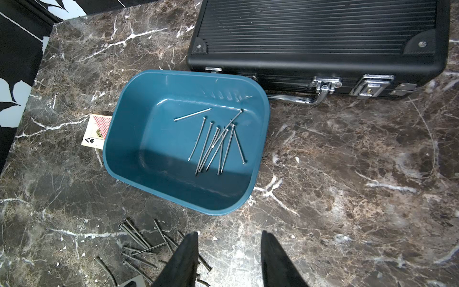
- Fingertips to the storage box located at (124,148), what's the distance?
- 10.3 in
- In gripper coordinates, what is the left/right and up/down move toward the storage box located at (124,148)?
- 7.1 in to the left, 1.6 in down
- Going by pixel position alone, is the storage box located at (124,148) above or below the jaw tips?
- above
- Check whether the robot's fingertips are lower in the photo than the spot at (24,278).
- no
